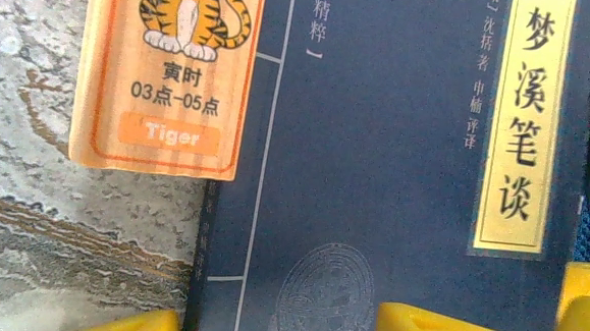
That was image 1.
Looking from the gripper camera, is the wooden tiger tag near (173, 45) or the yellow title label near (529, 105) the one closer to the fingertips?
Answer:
wooden tiger tag
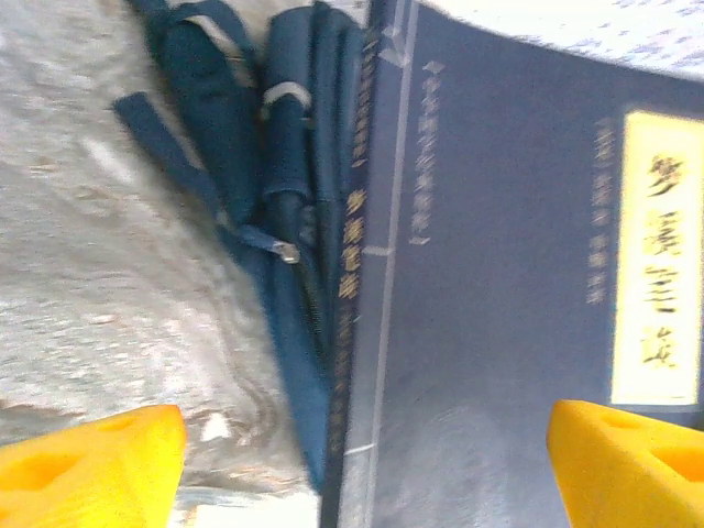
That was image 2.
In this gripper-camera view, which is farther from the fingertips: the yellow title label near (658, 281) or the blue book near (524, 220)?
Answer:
yellow title label
